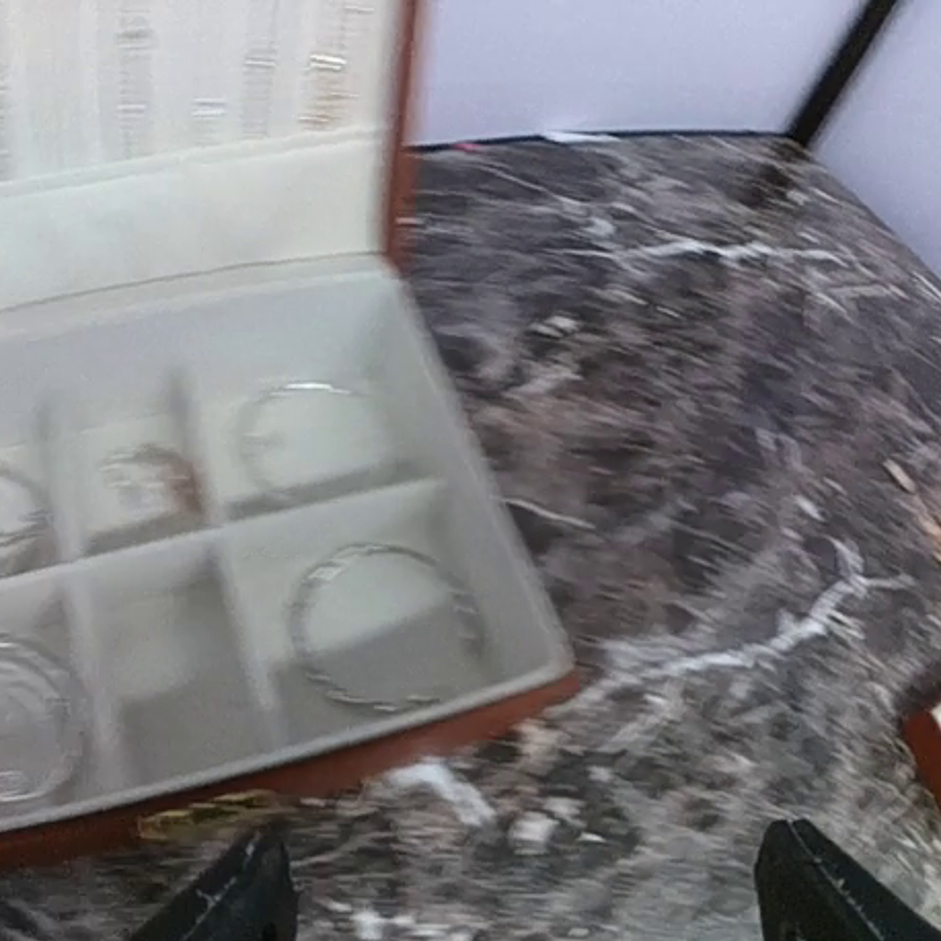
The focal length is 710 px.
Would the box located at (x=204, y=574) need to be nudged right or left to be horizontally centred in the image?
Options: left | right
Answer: right
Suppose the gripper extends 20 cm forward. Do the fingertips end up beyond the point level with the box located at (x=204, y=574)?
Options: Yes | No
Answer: Yes
